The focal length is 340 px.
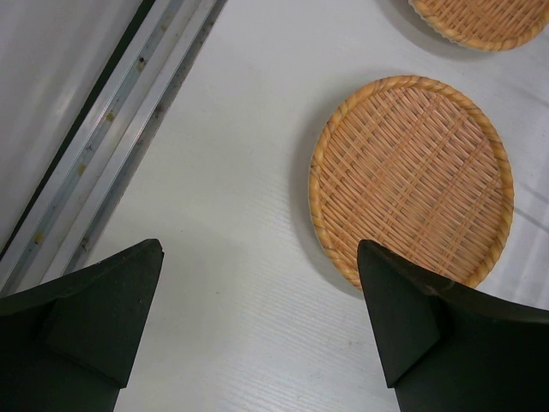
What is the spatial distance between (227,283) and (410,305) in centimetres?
16.0

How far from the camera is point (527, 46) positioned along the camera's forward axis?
0.30 m

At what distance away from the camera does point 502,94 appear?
0.30 meters

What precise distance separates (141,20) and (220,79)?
3.77 inches

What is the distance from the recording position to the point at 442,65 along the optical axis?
284 mm

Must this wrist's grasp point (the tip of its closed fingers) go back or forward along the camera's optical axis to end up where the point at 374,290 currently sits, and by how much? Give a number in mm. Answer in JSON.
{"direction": "back", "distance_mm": 23}

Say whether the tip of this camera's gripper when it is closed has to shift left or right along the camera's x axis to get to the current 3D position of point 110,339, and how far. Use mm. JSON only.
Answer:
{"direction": "left", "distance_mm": 44}

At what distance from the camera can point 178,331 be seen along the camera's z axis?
0.742 feet

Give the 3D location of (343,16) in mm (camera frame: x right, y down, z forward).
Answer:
(53, -154, 265)

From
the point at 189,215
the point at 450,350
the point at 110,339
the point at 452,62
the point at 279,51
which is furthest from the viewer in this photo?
the point at 452,62

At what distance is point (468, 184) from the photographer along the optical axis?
26.9cm

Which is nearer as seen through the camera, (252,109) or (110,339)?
(110,339)

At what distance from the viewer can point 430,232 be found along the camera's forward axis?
26.1cm

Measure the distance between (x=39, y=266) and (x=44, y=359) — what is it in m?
0.21

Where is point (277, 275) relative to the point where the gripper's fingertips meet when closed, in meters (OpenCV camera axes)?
(0.006, 0.030, 0.093)

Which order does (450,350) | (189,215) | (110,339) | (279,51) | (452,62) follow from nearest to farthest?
(450,350) < (110,339) < (189,215) < (279,51) < (452,62)

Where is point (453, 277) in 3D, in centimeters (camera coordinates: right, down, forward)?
(13.8, 5.2, 26.0)

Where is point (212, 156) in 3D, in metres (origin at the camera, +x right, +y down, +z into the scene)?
(-0.045, -0.038, 0.237)

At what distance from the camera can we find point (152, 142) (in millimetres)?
229

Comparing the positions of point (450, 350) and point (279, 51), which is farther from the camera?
point (279, 51)

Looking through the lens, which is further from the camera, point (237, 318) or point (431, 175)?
point (431, 175)

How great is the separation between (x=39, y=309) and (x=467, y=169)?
0.29 metres

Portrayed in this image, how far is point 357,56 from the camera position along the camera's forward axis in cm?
26.6

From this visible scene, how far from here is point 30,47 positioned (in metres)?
0.23

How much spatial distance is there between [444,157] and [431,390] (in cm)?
22.5

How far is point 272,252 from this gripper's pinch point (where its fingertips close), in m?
0.10

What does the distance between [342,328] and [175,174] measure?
0.17 metres
